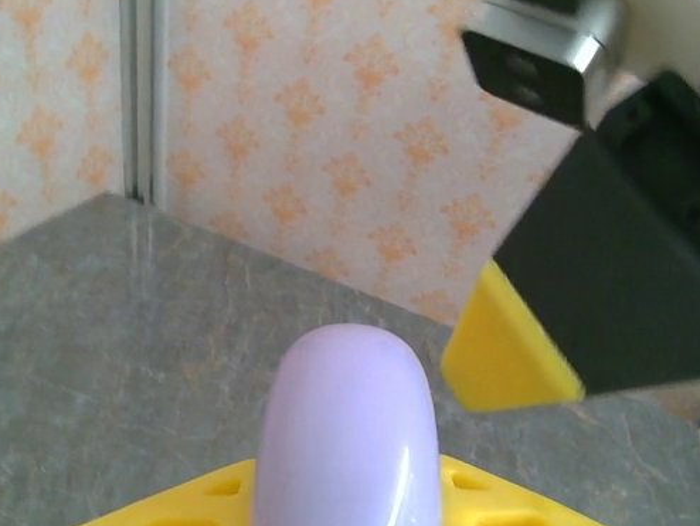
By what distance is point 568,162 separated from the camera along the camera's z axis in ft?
0.398

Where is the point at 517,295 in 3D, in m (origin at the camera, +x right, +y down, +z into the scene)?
(0.036, 0.007, 0.122)

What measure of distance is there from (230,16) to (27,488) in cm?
48.5

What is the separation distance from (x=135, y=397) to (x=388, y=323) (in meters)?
0.259

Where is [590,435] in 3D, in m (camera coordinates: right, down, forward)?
(0.215, 0.155, 0.499)

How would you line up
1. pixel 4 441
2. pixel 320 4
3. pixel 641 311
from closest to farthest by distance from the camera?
1. pixel 641 311
2. pixel 4 441
3. pixel 320 4

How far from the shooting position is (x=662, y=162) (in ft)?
0.388

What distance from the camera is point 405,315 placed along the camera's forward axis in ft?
1.955

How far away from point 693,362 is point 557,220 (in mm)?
38

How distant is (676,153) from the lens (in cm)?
11.8

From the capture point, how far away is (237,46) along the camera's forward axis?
0.610 metres

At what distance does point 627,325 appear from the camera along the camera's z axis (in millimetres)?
111

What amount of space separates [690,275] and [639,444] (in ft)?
1.547

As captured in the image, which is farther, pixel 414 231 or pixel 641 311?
pixel 414 231

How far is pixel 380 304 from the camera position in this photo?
0.602 metres

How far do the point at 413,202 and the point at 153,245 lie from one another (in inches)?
11.37

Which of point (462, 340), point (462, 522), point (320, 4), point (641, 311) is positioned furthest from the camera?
point (320, 4)

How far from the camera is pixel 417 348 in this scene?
1.837 ft

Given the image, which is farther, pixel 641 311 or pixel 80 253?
pixel 80 253

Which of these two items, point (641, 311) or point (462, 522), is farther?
point (641, 311)

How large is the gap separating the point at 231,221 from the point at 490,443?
16.67 inches

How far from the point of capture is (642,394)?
24.28 inches

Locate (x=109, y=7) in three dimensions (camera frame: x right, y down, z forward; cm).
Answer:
(-25.7, -27.3, 59.3)
